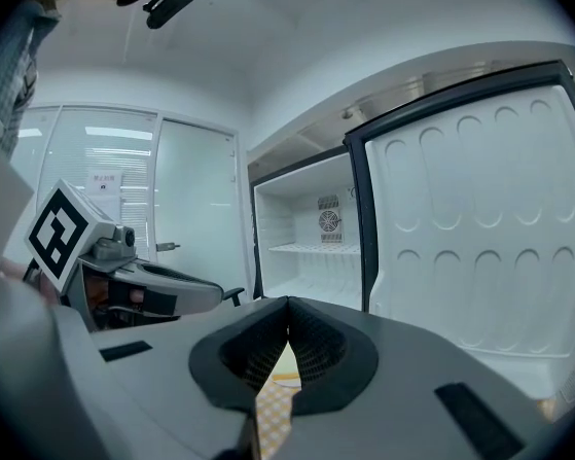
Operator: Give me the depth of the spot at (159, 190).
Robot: Somewhere near 1.176 meters.
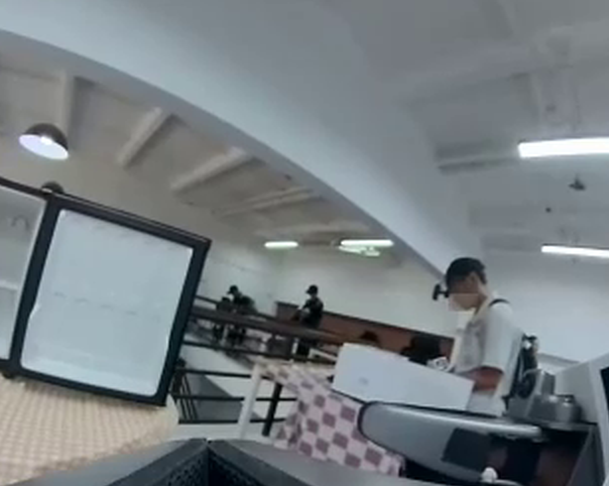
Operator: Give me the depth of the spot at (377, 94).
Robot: Somewhere near 3.047 meters.
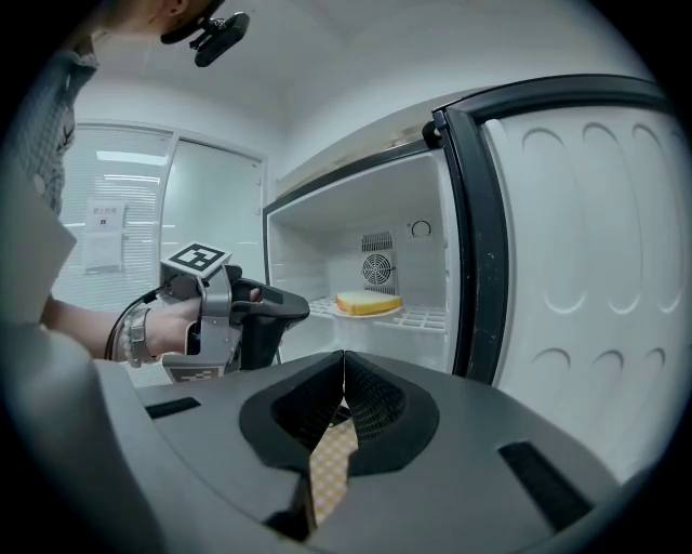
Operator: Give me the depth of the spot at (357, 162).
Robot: Somewhere near 0.217 meters.
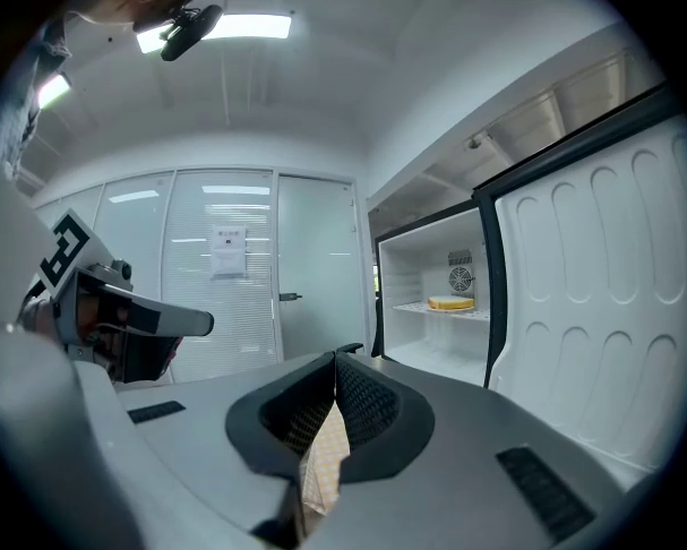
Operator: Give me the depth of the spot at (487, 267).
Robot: Somewhere near 0.430 meters.
